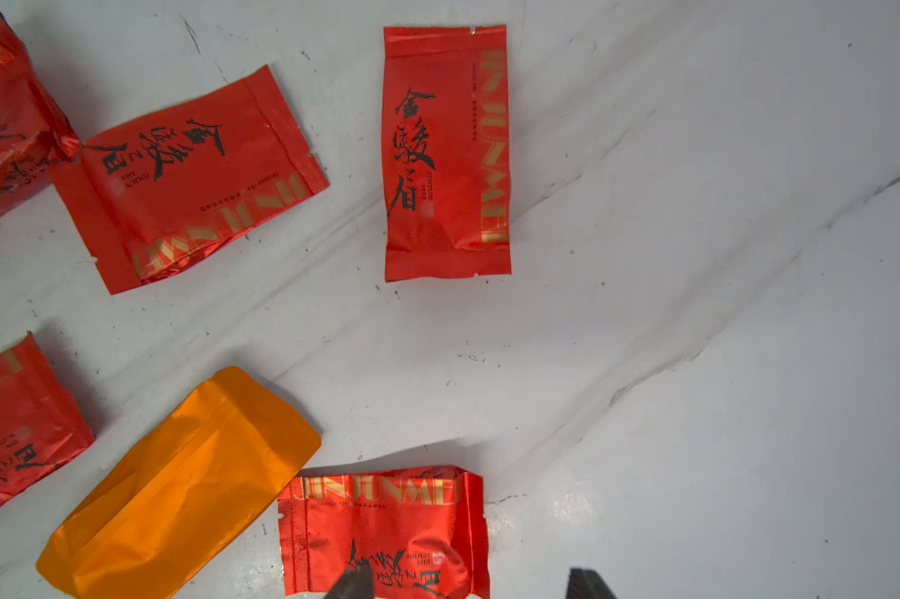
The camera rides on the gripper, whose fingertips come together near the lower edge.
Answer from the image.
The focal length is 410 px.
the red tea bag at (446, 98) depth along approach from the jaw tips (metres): 0.141
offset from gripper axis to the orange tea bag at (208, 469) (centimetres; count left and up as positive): (+11.6, -3.2)
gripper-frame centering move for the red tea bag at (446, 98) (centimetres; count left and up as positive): (+1.4, +10.2)
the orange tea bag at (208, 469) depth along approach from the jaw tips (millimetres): 77
